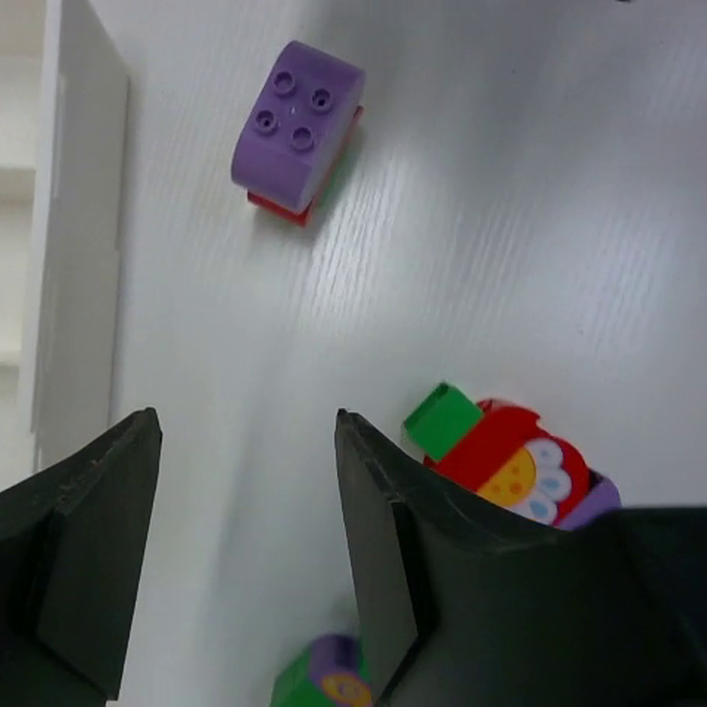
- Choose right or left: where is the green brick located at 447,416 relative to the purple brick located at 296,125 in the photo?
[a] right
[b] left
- a
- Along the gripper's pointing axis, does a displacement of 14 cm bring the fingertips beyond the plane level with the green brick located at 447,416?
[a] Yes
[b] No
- a
